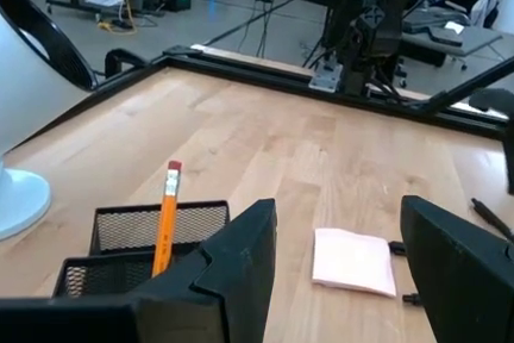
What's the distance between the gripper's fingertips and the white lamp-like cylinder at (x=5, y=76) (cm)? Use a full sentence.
Distance from the claw tips to the white lamp-like cylinder at (x=5, y=76) is estimated at 26.8 cm.
